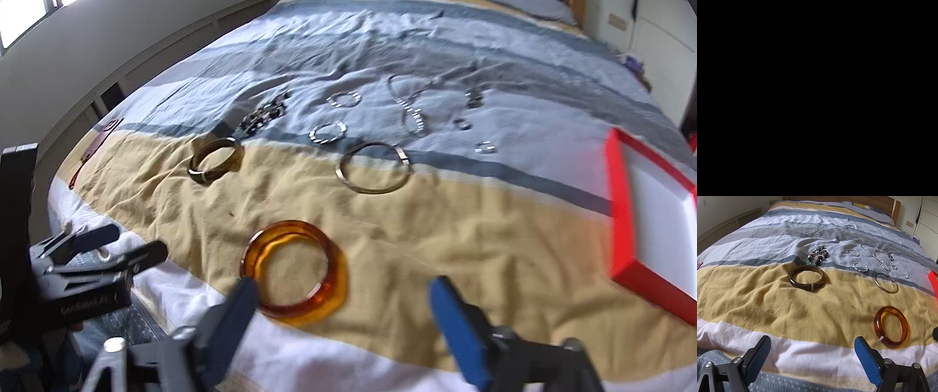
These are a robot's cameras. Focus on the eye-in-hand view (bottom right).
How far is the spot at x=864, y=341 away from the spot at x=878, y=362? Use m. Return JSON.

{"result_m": 0.030}

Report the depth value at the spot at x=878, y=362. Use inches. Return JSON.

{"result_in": 2.5}

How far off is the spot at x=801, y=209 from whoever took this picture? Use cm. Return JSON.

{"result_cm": 102.7}

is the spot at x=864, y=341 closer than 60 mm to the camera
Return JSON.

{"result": false}

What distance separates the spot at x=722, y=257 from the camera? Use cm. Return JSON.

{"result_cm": 29.0}

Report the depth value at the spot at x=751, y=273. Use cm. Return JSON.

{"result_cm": 23.5}

